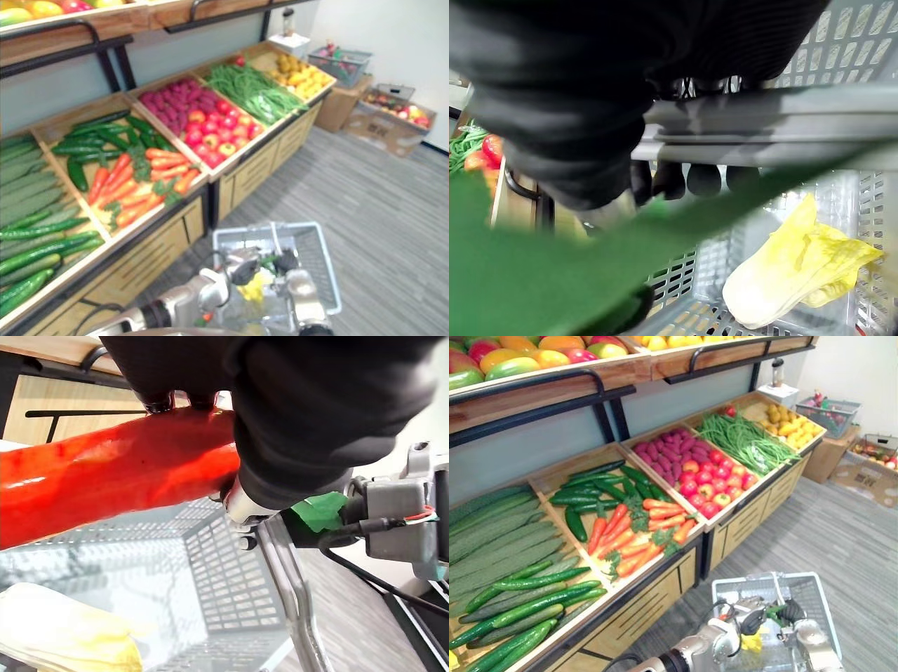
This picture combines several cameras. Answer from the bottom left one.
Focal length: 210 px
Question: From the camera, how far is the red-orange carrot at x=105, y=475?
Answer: 97 millimeters

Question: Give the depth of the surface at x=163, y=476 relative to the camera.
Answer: 106 millimeters

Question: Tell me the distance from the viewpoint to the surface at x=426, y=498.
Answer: 131 millimeters

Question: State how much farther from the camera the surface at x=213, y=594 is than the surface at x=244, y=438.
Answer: 326 millimeters

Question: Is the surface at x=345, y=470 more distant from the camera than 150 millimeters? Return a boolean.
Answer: false

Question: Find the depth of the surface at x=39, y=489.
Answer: 89 millimeters

